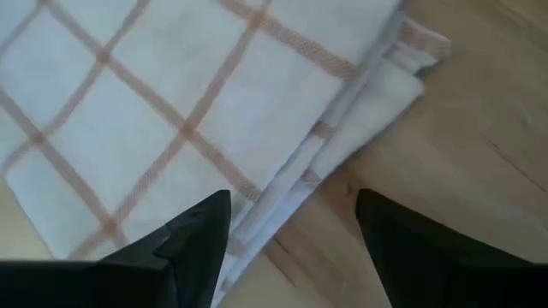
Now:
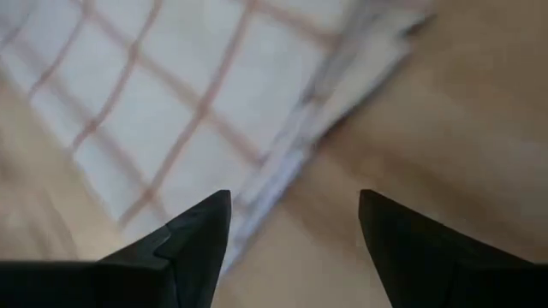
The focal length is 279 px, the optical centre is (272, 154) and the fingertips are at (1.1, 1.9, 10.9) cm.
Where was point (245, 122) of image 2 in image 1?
[241, 153]
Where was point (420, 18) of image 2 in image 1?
[434, 61]
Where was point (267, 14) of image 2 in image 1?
[274, 34]
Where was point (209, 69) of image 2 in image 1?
[198, 87]
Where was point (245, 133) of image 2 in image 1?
[239, 166]
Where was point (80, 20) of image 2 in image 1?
[32, 12]
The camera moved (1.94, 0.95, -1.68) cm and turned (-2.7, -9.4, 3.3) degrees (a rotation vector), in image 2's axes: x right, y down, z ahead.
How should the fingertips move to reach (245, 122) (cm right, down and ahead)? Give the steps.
Match in image 1: (241, 153)
Lens distortion: small
Corrected for the turn = (241, 153) rotated by (2.7, 9.4, -3.3) degrees = (287, 140)
Parallax in x = 287 − 245 = 42 px
Pixels from centre = 287 − 272 = 15 px
Depth = (focal length × move right − pixels from centre × move ahead) / parallax = (279 × 1.94 − 15 × (-1.68)) / 42 = (541.26 − (-25.2)) / 42 = 566.46 / 42 = 13.5 cm
Right of the camera = (x − centre x) × depth / focal length = (245 − 272) × 13.5 / 279 = -1.3 cm
Down from the camera = (y − centre y) × depth / focal length = (122 − 154) × 13.5 / 279 = -1.5 cm
From the fingertips = (right, down, depth) − fingertips = (-1.3, -1.5, 13.5) − (1.1, 1.9, 10.9) = (-2.4, -3.4, 2.6) cm
If I closed now, would that point be between the fingertips? no
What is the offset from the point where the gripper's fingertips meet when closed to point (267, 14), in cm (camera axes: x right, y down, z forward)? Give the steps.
Match in image 1: (274, 34)
Lens distortion: small
Corrected for the turn = (274, 34) rotated by (2.7, 9.4, -3.3) degrees = (313, 15)
Parallax in x = 313 − 267 = 46 px
Pixels from centre = 313 − 272 = 41 px
Depth = (focal length × move right − pixels from centre × move ahead) / parallax = (279 × 1.94 − 41 × (-1.68)) / 46 = (541.26 − (-68.88)) / 46 = 610.14 / 46 = 13.3 cm
Right of the camera = (x − centre x) × depth / focal length = (267 − 272) × 13.3 / 279 = -0.2 cm
Down from the camera = (y − centre y) × depth / focal length = (14 − 154) × 13.3 / 279 = -6.7 cm
From the fingertips = (right, down, depth) − fingertips = (-0.2, -6.7, 13.3) − (1.1, 1.9, 10.9) = (-1.3, -8.6, 2.4) cm
If I closed now, would that point be between the fingertips? no
